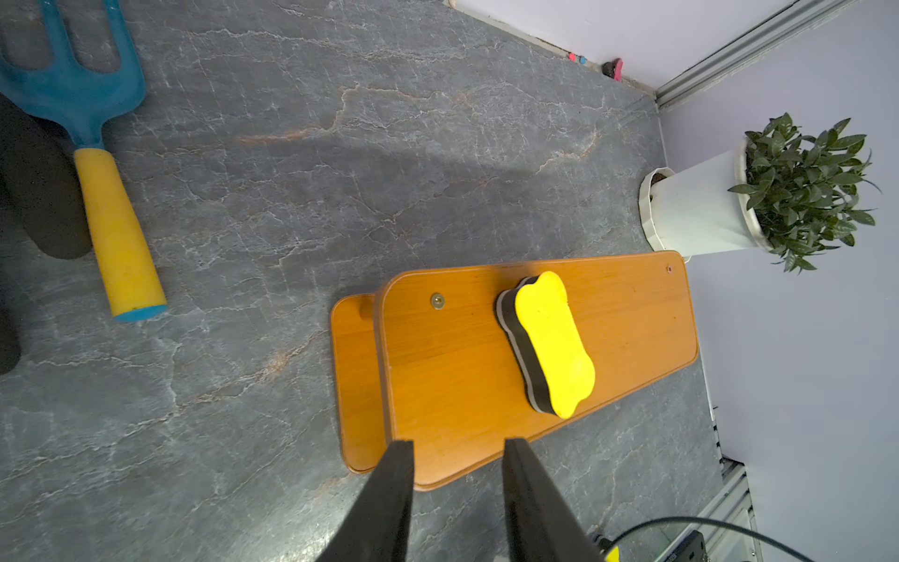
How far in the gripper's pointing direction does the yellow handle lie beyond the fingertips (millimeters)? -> 120 mm
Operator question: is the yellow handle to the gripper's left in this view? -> yes
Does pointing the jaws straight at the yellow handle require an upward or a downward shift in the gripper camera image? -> up
